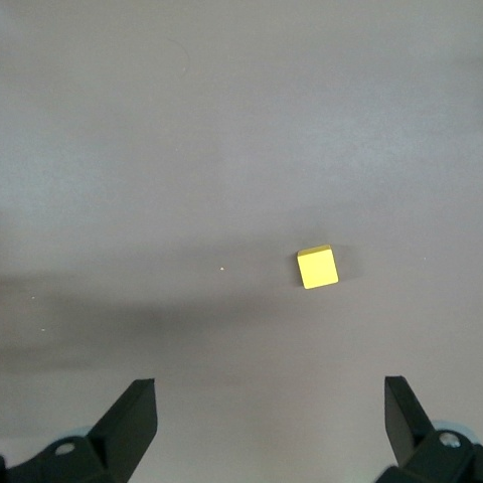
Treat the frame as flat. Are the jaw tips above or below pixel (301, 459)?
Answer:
The jaw tips appear above pixel (301, 459) in the frame.
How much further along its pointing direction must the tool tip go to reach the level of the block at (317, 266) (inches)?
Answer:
15.5 in along the approach axis.
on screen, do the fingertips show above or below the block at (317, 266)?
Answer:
In the photo, the fingertips are below the block at (317, 266).
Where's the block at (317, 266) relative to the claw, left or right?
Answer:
Right.
